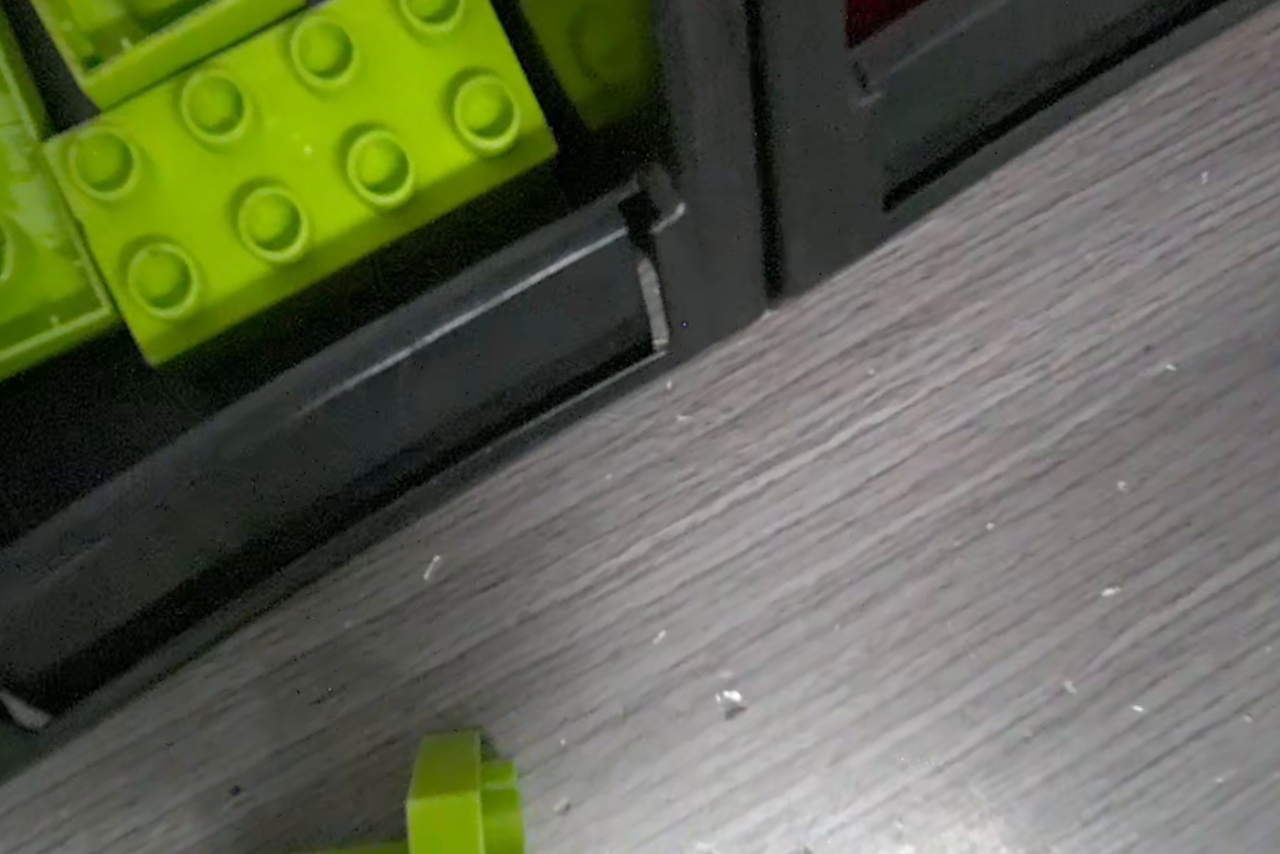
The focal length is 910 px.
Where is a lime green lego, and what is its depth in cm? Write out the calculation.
Location: (365, 119)
Edges: (94, 257), (511, 47)
Size in the image = sqrt((511 - 94)**2 + (257 - 47)**2) = 467 px
True size ~ 6.2 cm
Distance from the camera = focal length * true size / size in the image = 910 * 6.2 / 467 = 12.1 cm
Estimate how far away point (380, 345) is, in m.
0.10
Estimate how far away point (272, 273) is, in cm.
12.2
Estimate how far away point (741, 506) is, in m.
0.15
